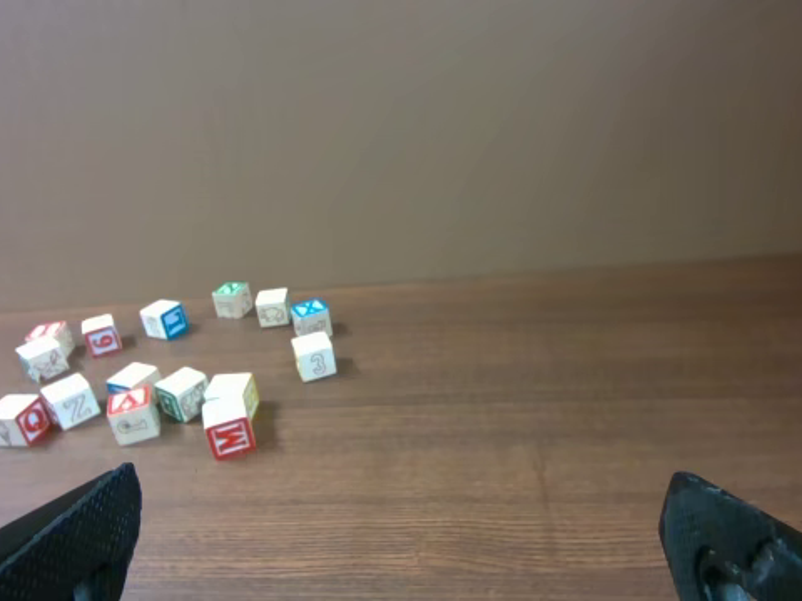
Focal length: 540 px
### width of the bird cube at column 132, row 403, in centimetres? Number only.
3.4

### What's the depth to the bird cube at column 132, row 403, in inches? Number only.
16.1

